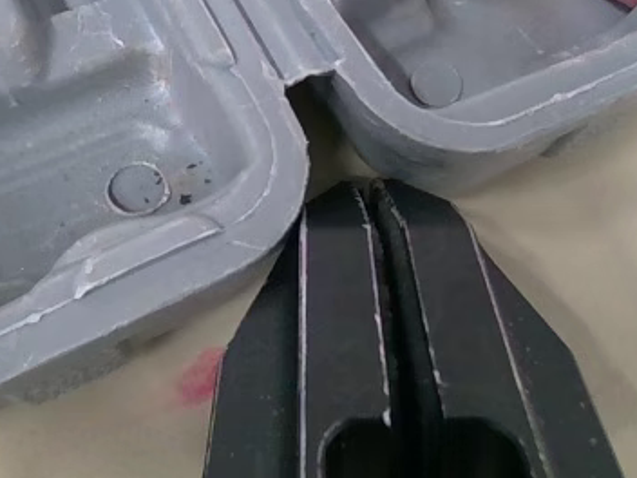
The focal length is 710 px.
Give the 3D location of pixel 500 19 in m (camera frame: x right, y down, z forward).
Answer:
(0.029, -0.035, 0.109)

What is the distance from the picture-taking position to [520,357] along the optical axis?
0.066m

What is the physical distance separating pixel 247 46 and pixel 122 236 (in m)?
0.029

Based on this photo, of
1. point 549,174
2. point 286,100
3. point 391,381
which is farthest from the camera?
point 549,174

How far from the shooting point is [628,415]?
3.65 inches

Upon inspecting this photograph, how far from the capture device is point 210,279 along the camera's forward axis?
75 mm

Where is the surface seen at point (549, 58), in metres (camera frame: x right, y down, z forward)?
(0.036, -0.028, 0.108)

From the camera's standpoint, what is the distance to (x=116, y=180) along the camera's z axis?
3.64 inches

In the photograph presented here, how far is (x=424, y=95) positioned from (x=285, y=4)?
0.076ft

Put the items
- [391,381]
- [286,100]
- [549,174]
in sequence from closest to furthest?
[391,381] < [286,100] < [549,174]

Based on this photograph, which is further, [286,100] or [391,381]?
[286,100]

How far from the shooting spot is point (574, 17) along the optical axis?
0.368ft

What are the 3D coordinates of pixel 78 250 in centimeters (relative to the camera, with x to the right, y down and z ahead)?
(-2.6, 0.1, 7.6)

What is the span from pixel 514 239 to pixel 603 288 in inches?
0.53

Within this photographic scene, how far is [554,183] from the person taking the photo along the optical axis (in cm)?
10.3

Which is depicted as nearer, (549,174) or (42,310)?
(42,310)

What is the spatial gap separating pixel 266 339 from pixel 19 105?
0.047 metres

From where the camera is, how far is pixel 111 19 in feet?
0.304

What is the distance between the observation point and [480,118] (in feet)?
0.280

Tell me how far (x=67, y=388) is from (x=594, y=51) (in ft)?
0.258

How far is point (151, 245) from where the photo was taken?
0.245 ft

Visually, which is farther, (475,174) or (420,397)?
(475,174)

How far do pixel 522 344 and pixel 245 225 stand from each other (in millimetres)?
31
